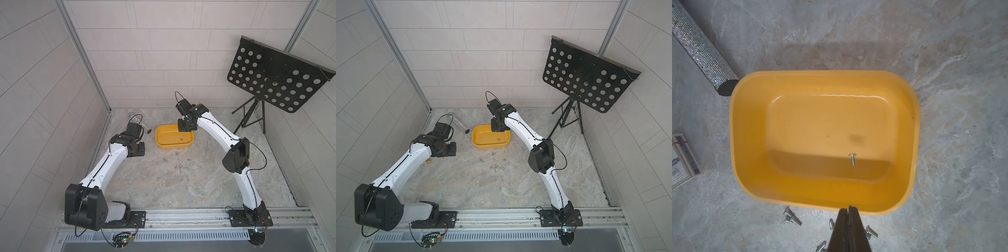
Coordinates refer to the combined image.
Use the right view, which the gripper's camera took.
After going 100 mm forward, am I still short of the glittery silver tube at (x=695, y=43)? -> Yes.
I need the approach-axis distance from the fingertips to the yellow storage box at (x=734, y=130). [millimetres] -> 115 mm.
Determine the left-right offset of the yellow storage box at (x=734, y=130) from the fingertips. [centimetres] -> 15.9 cm to the left.
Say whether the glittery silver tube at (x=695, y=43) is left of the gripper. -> Yes.
